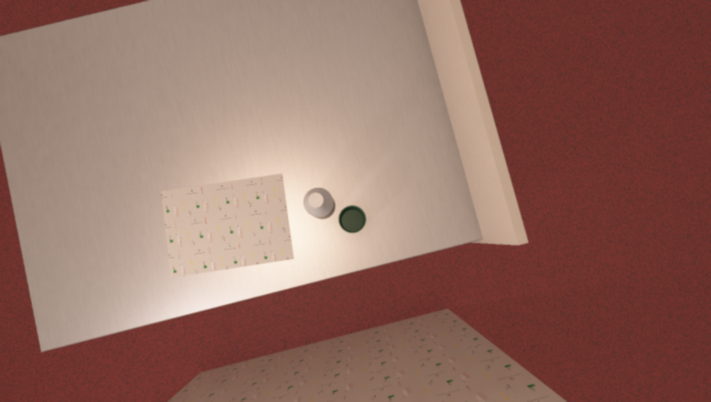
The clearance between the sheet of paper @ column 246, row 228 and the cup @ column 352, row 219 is 12.4 centimetres.
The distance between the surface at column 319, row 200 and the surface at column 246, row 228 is 27.1 centimetres.
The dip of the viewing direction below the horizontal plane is 86 deg.
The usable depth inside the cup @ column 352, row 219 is 9.0 centimetres.
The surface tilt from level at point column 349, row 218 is 1 deg.
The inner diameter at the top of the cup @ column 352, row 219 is 5.8 centimetres.
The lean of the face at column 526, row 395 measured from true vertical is 0 deg.
